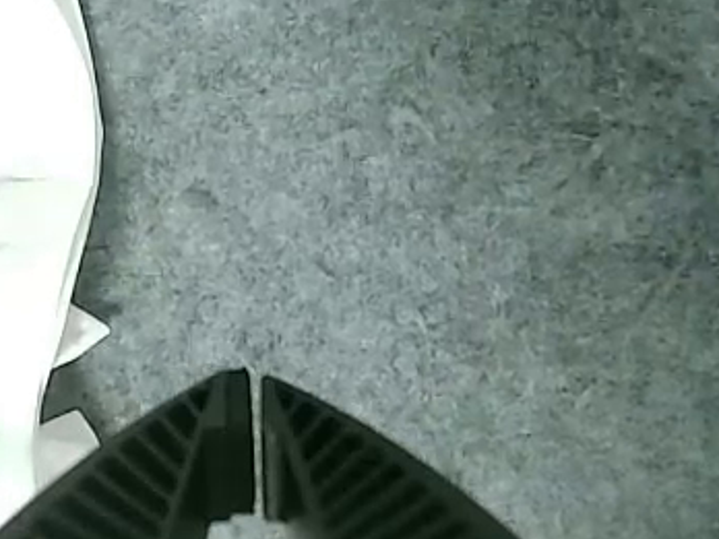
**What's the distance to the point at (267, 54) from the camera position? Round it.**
The point at (267, 54) sits about 10 inches away.

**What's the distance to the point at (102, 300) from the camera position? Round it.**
The point at (102, 300) sits about 11 inches away.

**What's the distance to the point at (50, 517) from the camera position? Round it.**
The point at (50, 517) sits about 4 inches away.

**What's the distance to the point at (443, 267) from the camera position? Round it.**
The point at (443, 267) sits about 10 inches away.

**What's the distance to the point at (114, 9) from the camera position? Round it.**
The point at (114, 9) sits about 10 inches away.

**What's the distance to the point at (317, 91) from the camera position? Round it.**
The point at (317, 91) sits about 10 inches away.

